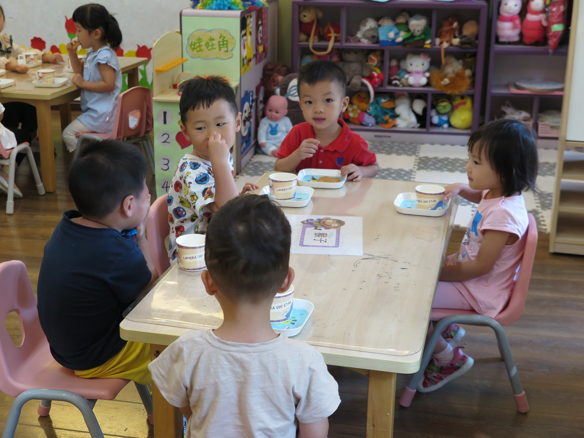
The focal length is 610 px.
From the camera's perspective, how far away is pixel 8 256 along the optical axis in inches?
113

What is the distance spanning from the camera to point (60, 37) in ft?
17.4

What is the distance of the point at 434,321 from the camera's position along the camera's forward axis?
1.78 meters

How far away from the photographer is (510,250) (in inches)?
66.3

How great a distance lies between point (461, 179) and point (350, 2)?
157cm

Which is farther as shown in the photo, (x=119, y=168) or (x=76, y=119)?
(x=76, y=119)

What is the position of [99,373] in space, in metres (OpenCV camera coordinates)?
(-0.45, 0.36, 1.44)

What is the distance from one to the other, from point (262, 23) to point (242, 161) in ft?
3.36

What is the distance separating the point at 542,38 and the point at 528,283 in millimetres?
3202

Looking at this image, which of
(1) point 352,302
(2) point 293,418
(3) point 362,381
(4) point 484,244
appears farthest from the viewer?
(3) point 362,381

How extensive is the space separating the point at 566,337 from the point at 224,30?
248cm

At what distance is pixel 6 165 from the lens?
3805 mm

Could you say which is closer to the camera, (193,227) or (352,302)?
(352,302)

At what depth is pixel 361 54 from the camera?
472 centimetres

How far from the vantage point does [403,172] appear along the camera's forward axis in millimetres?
3987

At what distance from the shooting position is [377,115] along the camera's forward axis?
4823 mm

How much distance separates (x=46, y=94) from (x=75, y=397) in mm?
2549

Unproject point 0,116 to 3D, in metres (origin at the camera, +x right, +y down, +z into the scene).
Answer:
(-1.71, -0.60, 3.56)

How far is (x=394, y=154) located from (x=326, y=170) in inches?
95.2

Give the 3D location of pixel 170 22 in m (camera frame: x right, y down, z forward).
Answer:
(-1.02, -1.64, 5.10)

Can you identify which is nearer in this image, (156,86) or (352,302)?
(352,302)

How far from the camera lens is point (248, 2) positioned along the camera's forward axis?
3.92 metres

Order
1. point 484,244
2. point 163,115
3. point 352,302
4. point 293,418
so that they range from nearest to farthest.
point 293,418, point 352,302, point 484,244, point 163,115
